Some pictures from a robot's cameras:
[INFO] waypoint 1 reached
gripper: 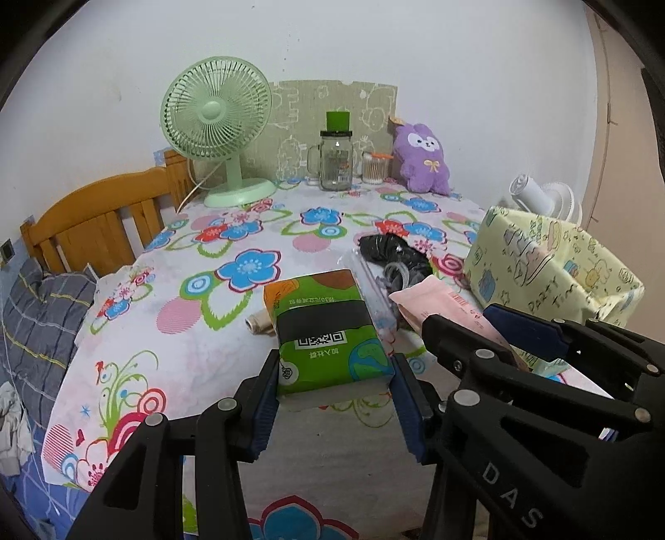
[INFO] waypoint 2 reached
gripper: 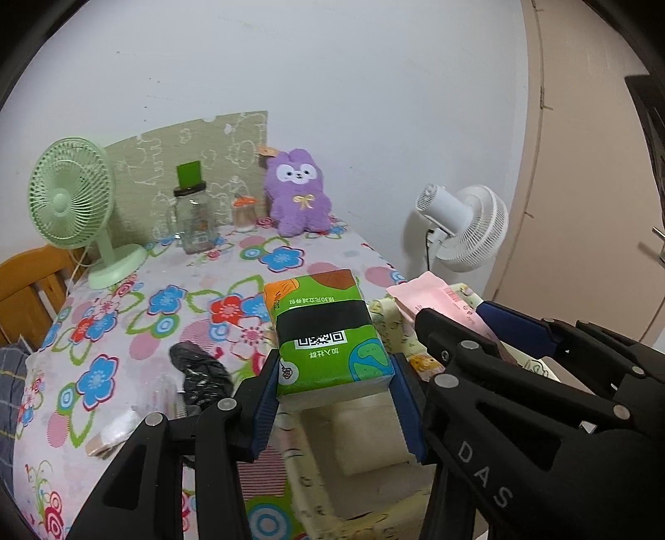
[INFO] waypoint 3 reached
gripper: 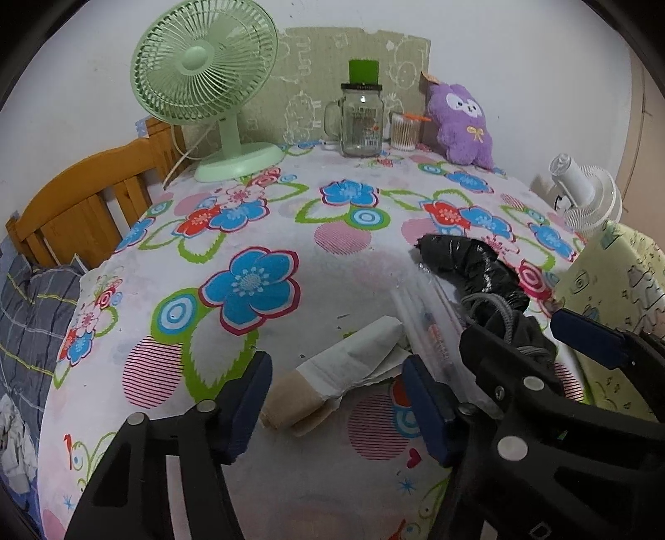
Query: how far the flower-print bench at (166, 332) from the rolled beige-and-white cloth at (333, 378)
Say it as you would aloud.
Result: thirteen centimetres
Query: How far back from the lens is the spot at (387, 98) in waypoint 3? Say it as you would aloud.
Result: forty-four centimetres
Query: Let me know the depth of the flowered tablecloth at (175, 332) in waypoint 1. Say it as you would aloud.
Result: twenty-two centimetres
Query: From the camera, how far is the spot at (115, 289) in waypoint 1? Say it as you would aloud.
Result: twenty-seven centimetres
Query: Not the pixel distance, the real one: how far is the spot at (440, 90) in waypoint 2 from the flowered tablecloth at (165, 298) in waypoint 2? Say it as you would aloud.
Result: ninety-two centimetres
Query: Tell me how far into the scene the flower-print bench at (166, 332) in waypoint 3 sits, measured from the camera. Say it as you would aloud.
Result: sixteen centimetres
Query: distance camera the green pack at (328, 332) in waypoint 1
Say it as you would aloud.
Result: twelve centimetres
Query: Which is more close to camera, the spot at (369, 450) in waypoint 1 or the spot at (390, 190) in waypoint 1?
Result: the spot at (369, 450) in waypoint 1
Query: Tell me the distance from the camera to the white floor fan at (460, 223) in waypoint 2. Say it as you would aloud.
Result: sixty-six centimetres
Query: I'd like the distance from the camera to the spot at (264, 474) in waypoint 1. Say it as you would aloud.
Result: thirteen centimetres
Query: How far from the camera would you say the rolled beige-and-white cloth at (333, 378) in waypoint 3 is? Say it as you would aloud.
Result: thirteen centimetres
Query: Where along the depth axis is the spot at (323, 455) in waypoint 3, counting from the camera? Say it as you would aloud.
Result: eleven centimetres
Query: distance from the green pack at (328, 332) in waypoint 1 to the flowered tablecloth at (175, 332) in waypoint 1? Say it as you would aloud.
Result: nineteen centimetres
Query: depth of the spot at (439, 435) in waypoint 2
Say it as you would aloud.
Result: five centimetres
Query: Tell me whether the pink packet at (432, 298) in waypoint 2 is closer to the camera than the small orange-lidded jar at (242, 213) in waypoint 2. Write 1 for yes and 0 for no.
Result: 1
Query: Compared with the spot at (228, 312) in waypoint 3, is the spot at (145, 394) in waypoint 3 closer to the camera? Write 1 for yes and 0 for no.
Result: 1
